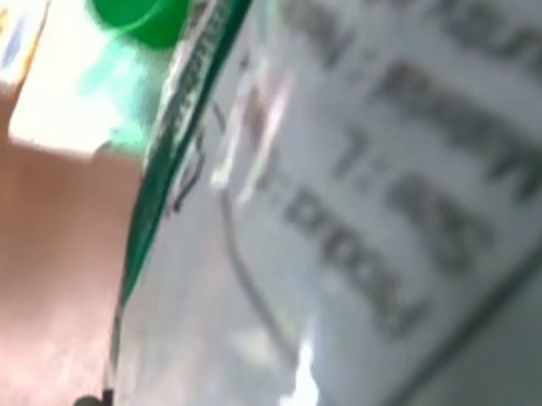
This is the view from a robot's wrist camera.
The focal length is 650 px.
distance from camera to the spot at (111, 159) in centimetres?
=> I'd say 36.5 centimetres.
How far does the spot at (71, 63) sit from the spot at (53, 177) in centimetres?
=> Roughly 8.4 centimetres in a straight line.
I want to know how far the spot at (75, 109) is from the camera. Measure in centimetres.
=> 34.6 centimetres or so.
Quick one: the spot at (71, 63) or the spot at (129, 11), which is farther out from the camera?
=> the spot at (71, 63)
camera to the spot at (99, 209) distance pls
Measure in centimetres.
=> The camera is 36.3 centimetres from the spot at (99, 209).
